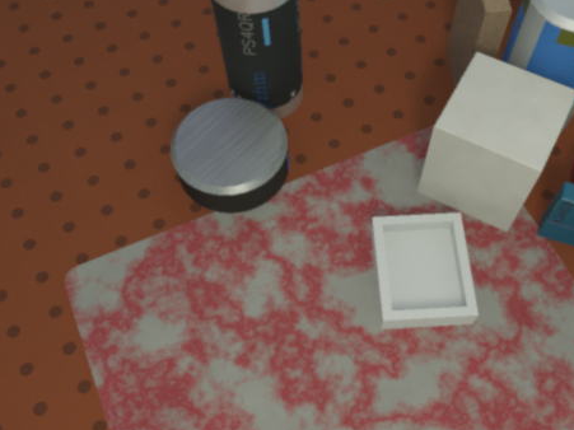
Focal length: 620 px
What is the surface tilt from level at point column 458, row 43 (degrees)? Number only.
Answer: 90
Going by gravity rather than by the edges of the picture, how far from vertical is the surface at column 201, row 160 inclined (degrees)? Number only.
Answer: 90
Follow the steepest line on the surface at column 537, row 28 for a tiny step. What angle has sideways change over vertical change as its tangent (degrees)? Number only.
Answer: 0
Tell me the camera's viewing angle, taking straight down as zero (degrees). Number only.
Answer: 29
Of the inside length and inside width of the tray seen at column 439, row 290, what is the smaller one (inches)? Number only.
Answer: 2
